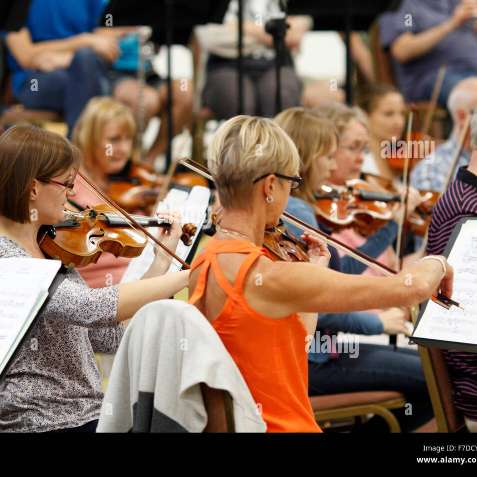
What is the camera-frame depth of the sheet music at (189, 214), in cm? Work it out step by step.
Opposite edges: (208, 188), (120, 283)
Real size across the line of sight: about 34.3 cm
Size in pixels = sqrt((208 - 120)^2 + (283 - 188)^2) = 129 px
Focal length: about 1500 px
Depth = focal length * real size / size in pixels = 1500 * 34.3 / 129 = 398.8 cm
